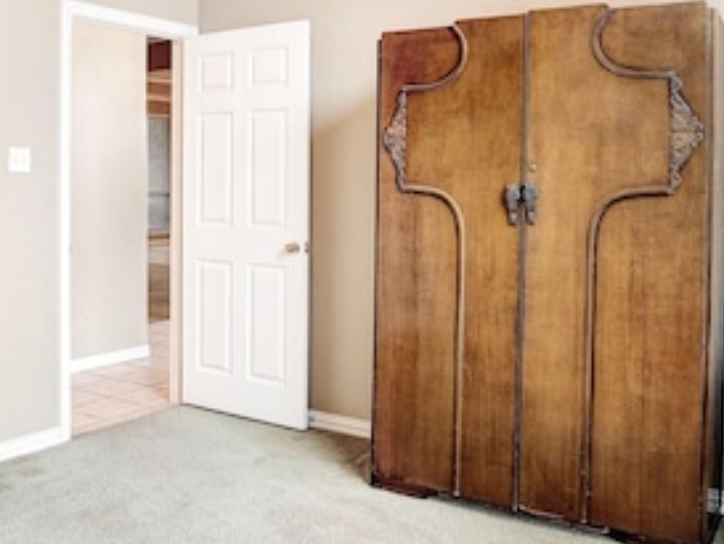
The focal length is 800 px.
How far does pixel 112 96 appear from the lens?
5440 millimetres

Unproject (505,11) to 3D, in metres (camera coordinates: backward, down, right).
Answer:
(-3.61, -1.17, 0.63)

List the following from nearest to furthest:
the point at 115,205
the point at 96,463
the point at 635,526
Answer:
the point at 635,526 → the point at 96,463 → the point at 115,205

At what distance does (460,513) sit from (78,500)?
150 centimetres

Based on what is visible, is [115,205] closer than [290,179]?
No

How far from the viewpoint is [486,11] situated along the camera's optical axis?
366 cm

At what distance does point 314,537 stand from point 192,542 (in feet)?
1.43

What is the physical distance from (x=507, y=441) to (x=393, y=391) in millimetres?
487

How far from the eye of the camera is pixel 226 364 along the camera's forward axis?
14.4 ft

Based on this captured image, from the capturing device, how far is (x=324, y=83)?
411 cm

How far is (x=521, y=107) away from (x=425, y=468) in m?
1.47

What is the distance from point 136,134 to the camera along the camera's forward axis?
5598mm

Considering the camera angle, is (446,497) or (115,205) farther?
(115,205)

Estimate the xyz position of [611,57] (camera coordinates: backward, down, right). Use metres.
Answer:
(-2.89, -0.76, 0.85)

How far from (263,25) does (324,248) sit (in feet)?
4.10

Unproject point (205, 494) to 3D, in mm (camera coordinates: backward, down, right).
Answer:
(-3333, 893, -652)

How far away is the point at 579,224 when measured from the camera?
9.85 ft

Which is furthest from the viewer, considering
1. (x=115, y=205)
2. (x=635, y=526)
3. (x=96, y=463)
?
(x=115, y=205)

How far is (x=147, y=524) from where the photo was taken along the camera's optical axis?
9.96 feet

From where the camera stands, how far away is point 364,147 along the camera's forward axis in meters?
4.08

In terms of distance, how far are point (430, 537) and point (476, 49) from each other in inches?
71.0

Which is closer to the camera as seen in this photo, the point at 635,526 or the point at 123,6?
the point at 635,526

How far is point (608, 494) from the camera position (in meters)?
3.07
